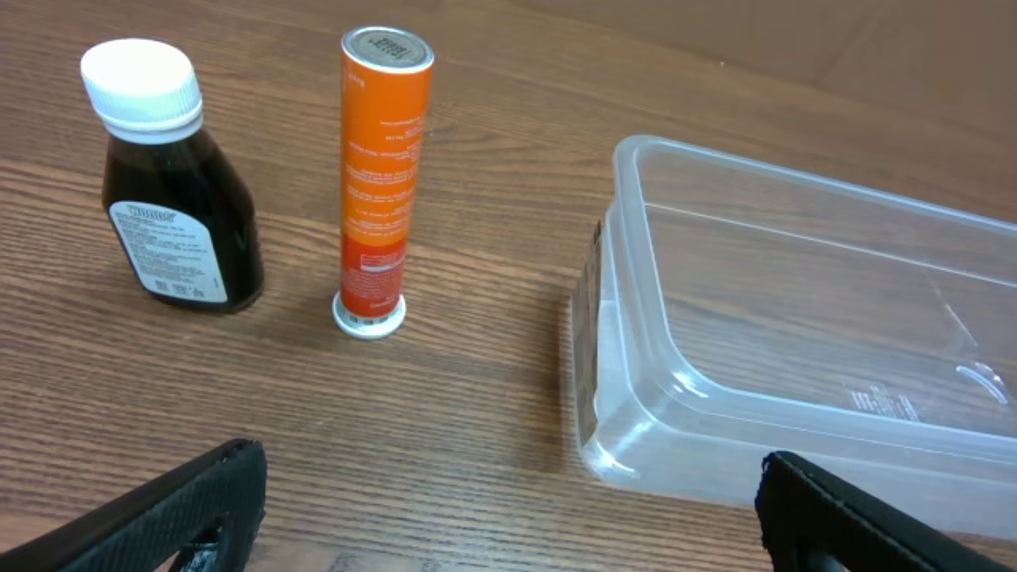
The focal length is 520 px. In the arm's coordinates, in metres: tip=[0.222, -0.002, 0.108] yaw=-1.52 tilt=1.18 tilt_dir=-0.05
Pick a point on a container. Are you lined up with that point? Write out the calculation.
Container: at (386, 56)
Spot straight below the gripper: below the picture
Error right in the picture ≈ -0.041 m
Error up in the picture ≈ 0.112 m
Picture right, in the arm's axes = (cos(yaw), sin(yaw)) = (cos(-1.52), sin(-1.52)) = (0.051, -0.999)
Picture up, in the arm's axes = (-sin(yaw), cos(yaw)) = (0.999, 0.051)
Move = error right * picture right + error up * picture up = -0.041 * (0.051, -0.999) + 0.112 * (0.999, 0.051) = (0.110, 0.047) m
Target = tip + move = (0.222, -0.002) + (0.110, 0.047) = (0.332, 0.045) m
Length of the move = sqrt(0.110^2 + 0.047^2) = 0.120 m
Lined up (within 0.02 m)? 0.120 >= 0.02, so no
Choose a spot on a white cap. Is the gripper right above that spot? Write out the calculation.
White cap: at (139, 78)
Spot straight below the gripper: below the picture
Error right in the picture ≈ -0.114 m
Error up in the picture ≈ 0.112 m
Picture right, in the arm's axes = (cos(yaw), sin(yaw)) = (cos(-1.52), sin(-1.52)) = (0.051, -0.999)
Picture up, in the arm's axes = (-sin(yaw), cos(yaw)) = (0.999, 0.051)
Move = error right * picture right + error up * picture up = -0.114 * (0.051, -0.999) + 0.112 * (0.999, 0.051) = (0.106, 0.120) m
Target = tip + move = (0.222, -0.002) + (0.106, 0.120) = (0.328, 0.118) m
Length of the move = sqrt(0.106^2 + 0.120^2) = 0.160 m
Lined up (within 0.02 m)? 0.160 >= 0.02, so no
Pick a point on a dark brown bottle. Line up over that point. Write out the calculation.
Dark brown bottle: at (178, 205)
Spot straight below the gripper: below the picture
Error right in the picture ≈ -0.109 m
Error up in the picture ≈ 0.105 m
Picture right, in the arm's axes = (cos(yaw), sin(yaw)) = (cos(-1.52), sin(-1.52)) = (0.051, -0.999)
Picture up, in the arm's axes = (-sin(yaw), cos(yaw)) = (0.999, 0.051)
Move = error right * picture right + error up * picture up = -0.109 * (0.051, -0.999) + 0.105 * (0.999, 0.051) = (0.099, 0.114) m
Target = tip + move = (0.222, -0.002) + (0.099, 0.114) = (0.321, 0.112) m
Length of the move = sqrt(0.099^2 + 0.114^2) = 0.151 m
Lined up before the move (within 0.02 m)? 0.151 >= 0.02, so no
